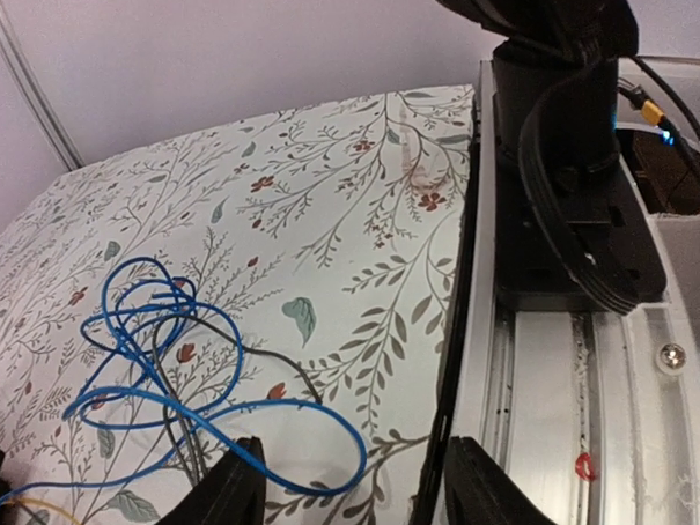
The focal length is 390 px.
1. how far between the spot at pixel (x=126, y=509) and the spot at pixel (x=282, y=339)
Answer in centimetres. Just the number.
9.9
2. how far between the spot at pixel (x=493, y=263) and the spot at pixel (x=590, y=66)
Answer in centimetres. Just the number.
9.0
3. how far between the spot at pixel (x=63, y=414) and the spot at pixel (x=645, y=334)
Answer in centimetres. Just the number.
26.7
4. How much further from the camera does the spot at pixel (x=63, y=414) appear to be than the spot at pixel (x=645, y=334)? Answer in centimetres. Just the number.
5.1
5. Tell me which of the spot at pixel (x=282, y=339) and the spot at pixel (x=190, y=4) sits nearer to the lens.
spot at pixel (x=282, y=339)
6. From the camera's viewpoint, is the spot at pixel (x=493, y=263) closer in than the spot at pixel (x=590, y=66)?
no
